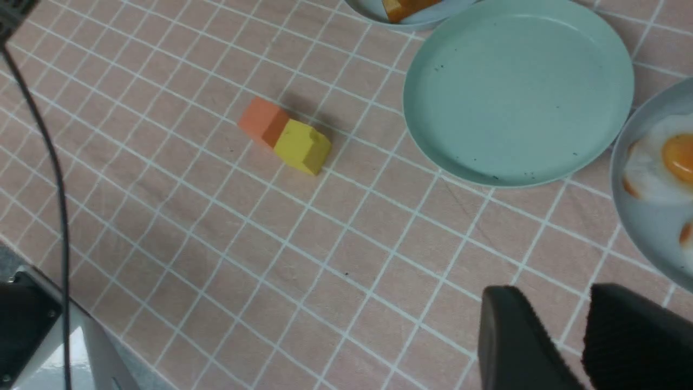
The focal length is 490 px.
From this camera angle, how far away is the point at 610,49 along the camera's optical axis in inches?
16.41

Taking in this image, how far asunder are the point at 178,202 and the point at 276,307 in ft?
0.55

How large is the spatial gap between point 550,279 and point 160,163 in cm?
41.7

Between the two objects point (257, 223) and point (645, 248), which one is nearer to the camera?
point (645, 248)

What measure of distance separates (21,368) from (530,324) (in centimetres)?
57.1

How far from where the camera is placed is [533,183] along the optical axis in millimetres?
391

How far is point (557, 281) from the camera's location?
1.251 ft

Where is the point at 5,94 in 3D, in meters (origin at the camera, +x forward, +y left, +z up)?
(0.677, 0.485, 0.151)

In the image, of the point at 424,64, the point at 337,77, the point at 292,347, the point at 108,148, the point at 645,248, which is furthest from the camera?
the point at 108,148

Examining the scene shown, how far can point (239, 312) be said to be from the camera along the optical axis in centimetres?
45.6

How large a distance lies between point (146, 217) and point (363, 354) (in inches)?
11.10

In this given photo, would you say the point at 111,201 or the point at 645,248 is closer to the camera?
the point at 645,248

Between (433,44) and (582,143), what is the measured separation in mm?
164

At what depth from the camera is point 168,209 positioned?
0.52 meters

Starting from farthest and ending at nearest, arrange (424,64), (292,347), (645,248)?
(424,64)
(292,347)
(645,248)

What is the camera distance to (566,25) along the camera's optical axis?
447 mm

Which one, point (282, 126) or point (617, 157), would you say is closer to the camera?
point (617, 157)

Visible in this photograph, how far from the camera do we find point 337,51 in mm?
521

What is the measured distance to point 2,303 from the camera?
46.8 cm

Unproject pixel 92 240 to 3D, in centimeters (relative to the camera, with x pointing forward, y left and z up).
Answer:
(54.1, 29.0, -4.0)

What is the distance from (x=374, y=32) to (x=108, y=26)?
37.8 cm

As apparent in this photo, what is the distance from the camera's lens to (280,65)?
1.765ft

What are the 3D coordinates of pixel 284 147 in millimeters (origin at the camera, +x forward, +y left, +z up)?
(459, 68, 53)
